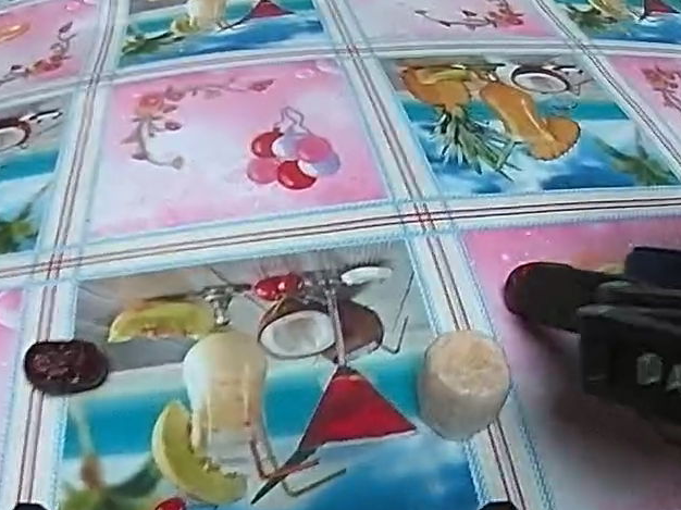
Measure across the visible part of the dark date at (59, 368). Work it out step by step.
Real span ≈ 2.8 cm
Edge pixels: (24, 371), (110, 365)
Span in pixels = √((110 - 24)² + (371 - 365)²) = 86 px
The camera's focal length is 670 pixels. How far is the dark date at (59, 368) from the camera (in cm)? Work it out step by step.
Depth = focal length × real span / span in pixels = 670 × 2.8 / 86 = 21.8 cm
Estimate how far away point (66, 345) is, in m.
0.211
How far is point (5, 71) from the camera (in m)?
0.377
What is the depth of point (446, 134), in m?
0.288
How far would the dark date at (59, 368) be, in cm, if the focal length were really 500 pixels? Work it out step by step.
Depth = focal length × real span / span in pixels = 500 × 2.8 / 86 = 16.3 cm
